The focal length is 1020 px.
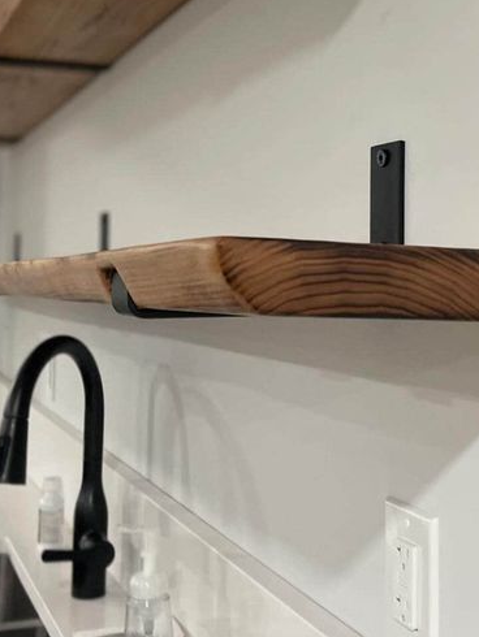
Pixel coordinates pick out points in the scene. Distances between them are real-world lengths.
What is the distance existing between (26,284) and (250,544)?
15.5 inches

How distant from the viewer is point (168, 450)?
1.53 metres

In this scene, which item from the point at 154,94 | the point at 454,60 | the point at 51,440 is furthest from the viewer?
the point at 51,440

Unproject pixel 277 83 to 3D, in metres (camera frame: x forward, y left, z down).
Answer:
(1.14, -0.04, -0.27)

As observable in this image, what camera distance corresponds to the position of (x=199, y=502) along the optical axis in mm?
1394

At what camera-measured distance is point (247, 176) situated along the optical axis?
4.01ft

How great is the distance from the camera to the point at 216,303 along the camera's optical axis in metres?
0.61

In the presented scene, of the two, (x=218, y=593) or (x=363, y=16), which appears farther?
(x=218, y=593)

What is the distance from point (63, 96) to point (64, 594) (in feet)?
3.60

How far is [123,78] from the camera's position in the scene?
1812 mm

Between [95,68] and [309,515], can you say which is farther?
[95,68]

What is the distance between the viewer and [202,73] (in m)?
1.40

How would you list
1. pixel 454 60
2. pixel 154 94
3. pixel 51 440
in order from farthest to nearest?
pixel 51 440 → pixel 154 94 → pixel 454 60

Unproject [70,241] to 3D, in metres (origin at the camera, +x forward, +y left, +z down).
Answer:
(2.31, 0.38, -0.17)

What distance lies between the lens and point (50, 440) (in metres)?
2.16

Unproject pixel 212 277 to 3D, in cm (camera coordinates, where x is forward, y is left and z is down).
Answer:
(58, 1, -2)

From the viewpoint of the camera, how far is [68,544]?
5.87 feet

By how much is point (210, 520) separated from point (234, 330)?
0.26 m

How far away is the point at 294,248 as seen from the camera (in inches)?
23.0

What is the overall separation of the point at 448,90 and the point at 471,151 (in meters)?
0.06

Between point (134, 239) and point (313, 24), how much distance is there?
0.75m

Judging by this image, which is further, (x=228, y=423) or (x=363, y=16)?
(x=228, y=423)
